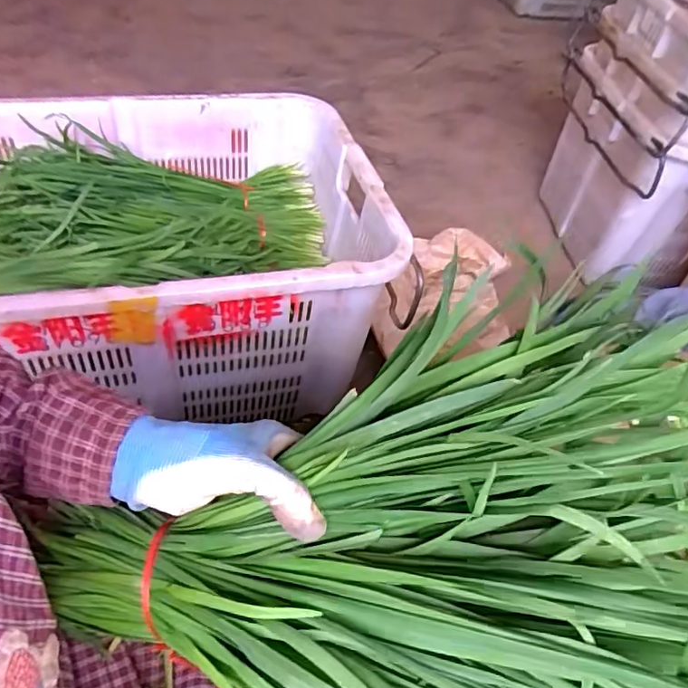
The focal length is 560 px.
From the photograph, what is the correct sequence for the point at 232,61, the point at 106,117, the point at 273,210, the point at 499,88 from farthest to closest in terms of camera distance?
the point at 499,88, the point at 232,61, the point at 273,210, the point at 106,117

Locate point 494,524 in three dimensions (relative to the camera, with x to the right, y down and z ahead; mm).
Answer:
(83, 101, 311)

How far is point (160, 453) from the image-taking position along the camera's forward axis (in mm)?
322

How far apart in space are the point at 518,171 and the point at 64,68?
1196mm

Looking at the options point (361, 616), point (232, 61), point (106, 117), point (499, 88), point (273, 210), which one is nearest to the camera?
point (361, 616)

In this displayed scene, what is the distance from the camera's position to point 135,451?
321mm

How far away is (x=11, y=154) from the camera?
804mm

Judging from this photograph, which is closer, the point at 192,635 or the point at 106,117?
the point at 192,635

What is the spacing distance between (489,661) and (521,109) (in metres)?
1.747

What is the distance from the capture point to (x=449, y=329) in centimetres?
34.9

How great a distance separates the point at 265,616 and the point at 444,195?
1.318 metres

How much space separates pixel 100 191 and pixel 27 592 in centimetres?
64.5

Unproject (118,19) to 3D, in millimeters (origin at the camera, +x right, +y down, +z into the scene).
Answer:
(-623, -889, 1552)

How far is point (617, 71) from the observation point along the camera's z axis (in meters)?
1.123

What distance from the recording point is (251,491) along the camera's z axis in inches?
12.54

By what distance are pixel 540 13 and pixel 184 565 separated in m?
2.686

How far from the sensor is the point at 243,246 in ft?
2.484

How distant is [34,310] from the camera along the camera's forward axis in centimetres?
55.1

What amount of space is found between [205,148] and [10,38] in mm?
988

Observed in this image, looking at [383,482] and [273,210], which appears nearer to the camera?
[383,482]

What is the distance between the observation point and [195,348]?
2.267 ft

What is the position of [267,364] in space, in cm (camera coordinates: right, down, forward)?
(-10.5, 2.8, 75.3)

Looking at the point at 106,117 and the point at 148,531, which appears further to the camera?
the point at 106,117
